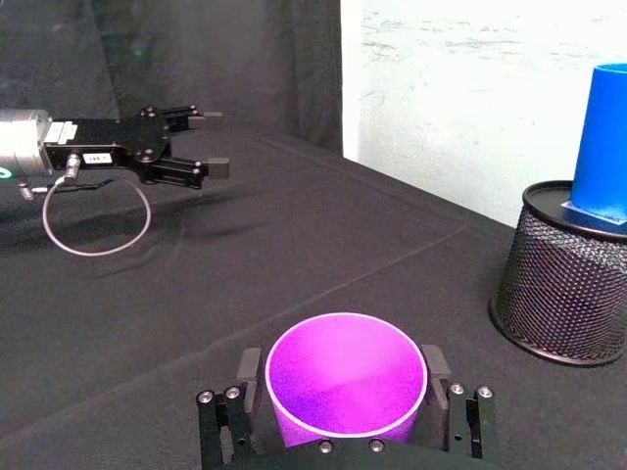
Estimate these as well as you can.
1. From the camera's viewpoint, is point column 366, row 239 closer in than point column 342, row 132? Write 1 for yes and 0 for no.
1
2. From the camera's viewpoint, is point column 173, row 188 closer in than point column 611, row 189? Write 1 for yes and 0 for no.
0
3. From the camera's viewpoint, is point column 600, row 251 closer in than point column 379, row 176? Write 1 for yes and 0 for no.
1
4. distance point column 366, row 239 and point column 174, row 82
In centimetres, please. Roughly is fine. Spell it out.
Fifty-seven centimetres
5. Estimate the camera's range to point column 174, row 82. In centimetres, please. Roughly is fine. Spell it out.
Seventy-six centimetres
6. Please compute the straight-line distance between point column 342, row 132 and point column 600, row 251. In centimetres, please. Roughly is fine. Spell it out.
Eighty-seven centimetres
